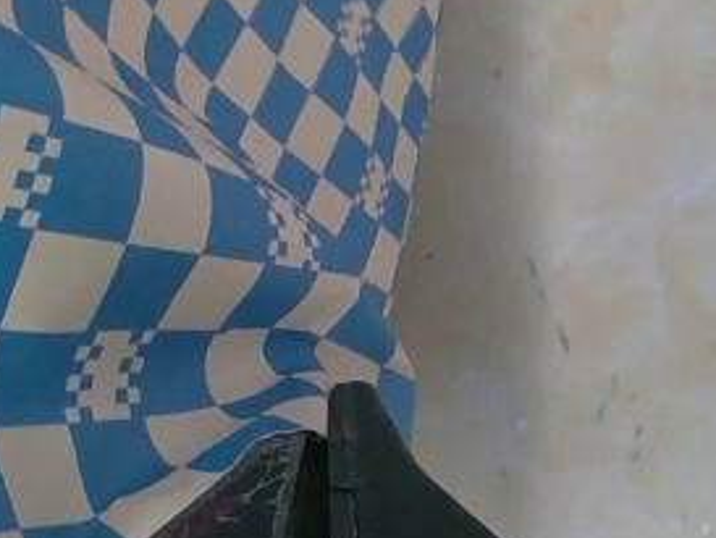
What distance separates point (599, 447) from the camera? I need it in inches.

9 inches.

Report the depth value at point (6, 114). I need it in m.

0.11 meters from the camera.

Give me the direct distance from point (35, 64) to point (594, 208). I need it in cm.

~16 centimeters

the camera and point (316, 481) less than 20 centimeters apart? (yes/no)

Yes

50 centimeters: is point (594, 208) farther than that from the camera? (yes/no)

No

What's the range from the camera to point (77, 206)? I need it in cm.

Close to 12 centimeters.

